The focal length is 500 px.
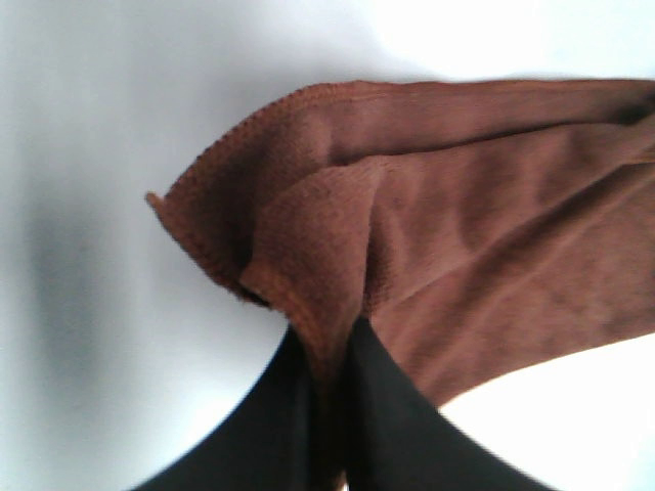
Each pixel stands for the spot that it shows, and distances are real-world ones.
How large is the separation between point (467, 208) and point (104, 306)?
154 millimetres

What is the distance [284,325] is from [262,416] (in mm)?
141

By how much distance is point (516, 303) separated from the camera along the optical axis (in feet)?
0.830

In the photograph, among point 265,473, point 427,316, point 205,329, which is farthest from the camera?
point 427,316

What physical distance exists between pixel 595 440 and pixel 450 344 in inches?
5.76

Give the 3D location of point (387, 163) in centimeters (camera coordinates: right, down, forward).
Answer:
(2.5, -2.4, 20.5)

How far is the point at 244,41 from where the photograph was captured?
184mm

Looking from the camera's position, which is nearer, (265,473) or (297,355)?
(265,473)

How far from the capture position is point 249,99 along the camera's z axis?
18.9 cm

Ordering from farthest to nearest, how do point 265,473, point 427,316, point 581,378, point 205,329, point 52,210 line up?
point 581,378
point 427,316
point 205,329
point 52,210
point 265,473

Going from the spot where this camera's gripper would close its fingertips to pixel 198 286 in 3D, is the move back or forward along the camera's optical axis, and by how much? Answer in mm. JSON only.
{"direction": "forward", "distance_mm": 79}

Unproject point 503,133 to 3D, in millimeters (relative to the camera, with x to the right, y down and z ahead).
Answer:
(79, -40, 227)

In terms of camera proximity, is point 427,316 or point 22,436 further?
point 427,316

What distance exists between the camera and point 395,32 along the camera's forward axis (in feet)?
0.664

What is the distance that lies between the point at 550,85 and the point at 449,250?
8.8cm

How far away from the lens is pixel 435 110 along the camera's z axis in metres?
0.210

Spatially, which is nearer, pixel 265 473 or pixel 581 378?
pixel 265 473

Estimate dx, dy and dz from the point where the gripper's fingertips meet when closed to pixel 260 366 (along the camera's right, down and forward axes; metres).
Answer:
(-0.028, 0.030, 0.097)

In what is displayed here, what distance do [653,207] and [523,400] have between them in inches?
4.96

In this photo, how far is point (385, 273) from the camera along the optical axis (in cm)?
21.2

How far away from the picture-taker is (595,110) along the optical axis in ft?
0.794

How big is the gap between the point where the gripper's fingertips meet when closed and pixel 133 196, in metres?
0.102

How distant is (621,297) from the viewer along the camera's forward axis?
280 mm

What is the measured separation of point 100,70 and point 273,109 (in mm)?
59

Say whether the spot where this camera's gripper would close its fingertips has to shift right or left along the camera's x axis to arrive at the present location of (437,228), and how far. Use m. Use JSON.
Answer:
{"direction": "right", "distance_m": 0.049}

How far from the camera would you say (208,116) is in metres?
0.186

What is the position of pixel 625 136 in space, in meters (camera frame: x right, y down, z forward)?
(0.143, -0.041, 0.243)
